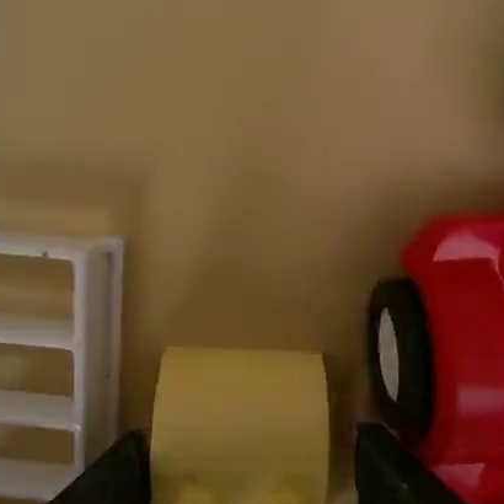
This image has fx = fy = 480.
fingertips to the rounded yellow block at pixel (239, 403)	18 mm
